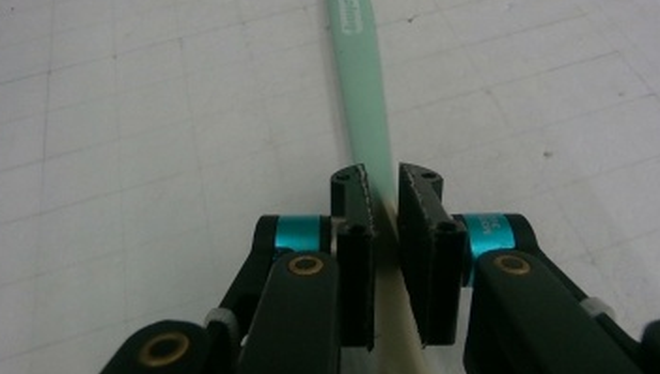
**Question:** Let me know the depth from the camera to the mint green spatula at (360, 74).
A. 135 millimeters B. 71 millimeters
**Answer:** A. 135 millimeters

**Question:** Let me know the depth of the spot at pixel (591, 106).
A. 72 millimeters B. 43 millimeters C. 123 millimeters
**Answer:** C. 123 millimeters

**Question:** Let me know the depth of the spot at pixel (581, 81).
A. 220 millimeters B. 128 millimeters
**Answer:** B. 128 millimeters

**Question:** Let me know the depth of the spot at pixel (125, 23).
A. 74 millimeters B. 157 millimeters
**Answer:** B. 157 millimeters

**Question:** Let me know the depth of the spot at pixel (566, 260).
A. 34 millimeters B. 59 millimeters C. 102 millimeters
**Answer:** C. 102 millimeters

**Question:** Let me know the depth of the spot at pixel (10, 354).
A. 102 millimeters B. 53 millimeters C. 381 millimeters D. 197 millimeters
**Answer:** A. 102 millimeters

